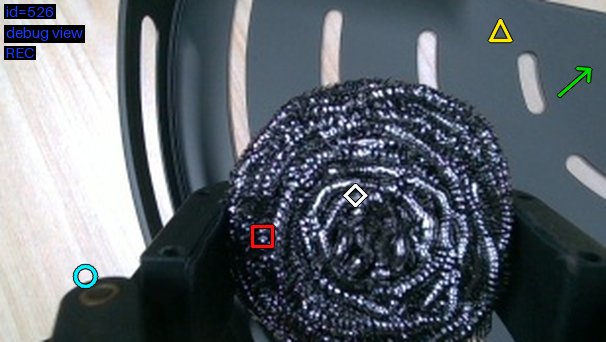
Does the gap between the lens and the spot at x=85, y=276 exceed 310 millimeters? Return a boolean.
False
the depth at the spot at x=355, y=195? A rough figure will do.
66 millimeters.
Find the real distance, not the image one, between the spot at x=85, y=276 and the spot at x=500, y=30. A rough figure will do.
205 millimeters.
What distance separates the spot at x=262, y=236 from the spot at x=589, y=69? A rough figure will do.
164 millimeters.
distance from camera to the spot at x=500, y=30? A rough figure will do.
175 millimeters.
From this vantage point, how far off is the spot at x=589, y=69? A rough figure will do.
169 millimeters.
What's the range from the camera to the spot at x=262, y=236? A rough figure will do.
72 millimeters.
